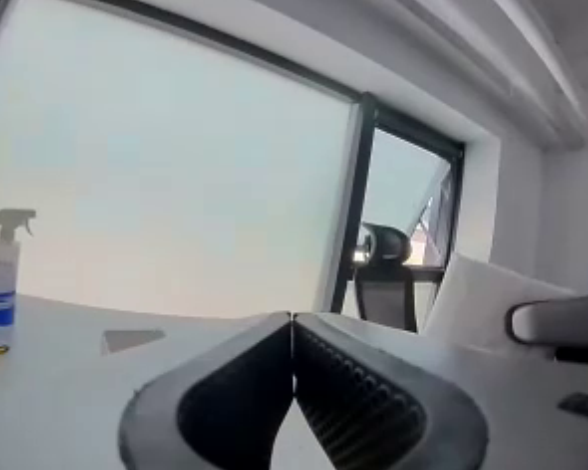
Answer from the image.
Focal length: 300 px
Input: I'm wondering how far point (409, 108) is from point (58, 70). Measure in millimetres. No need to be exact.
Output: 1554 millimeters or so.
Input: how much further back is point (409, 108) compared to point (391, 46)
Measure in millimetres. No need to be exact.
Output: About 348 millimeters further away.
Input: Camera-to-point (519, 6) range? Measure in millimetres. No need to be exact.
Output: 712 millimeters from the camera.
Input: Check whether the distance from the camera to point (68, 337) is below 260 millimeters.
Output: No
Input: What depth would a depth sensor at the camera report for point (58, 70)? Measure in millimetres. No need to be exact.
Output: It's roughly 791 millimeters from the lens.
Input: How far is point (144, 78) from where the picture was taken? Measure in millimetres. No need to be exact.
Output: I'd say 940 millimeters.
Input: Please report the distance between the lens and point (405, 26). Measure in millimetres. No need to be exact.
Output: I'd estimate 1020 millimeters.
